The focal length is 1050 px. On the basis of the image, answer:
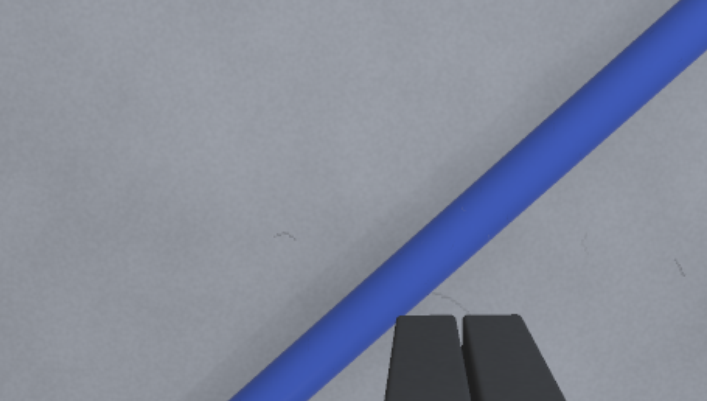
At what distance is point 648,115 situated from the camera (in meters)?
0.161

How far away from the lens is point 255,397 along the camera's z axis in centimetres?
16.5

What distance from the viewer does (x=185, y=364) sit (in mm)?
171

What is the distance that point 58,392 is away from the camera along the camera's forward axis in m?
0.173

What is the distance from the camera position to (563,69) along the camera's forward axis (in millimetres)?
159

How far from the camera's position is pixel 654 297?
168 millimetres

